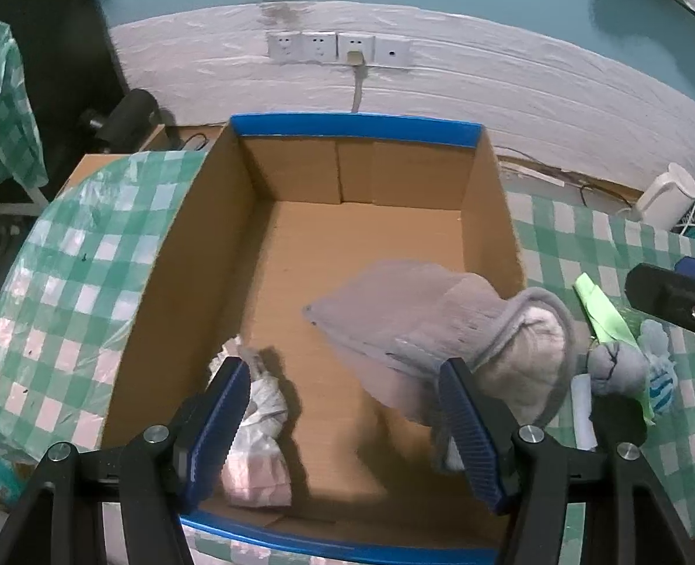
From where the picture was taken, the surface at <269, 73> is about 80.0 centimeters away.
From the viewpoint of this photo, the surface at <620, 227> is 35.2 centimeters away.
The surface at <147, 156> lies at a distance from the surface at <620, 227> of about 62.1 centimeters.
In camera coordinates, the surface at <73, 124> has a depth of 68.1 centimeters.
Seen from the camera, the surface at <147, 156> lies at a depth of 40.2 centimeters.
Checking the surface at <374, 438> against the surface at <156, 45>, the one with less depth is the surface at <374, 438>.
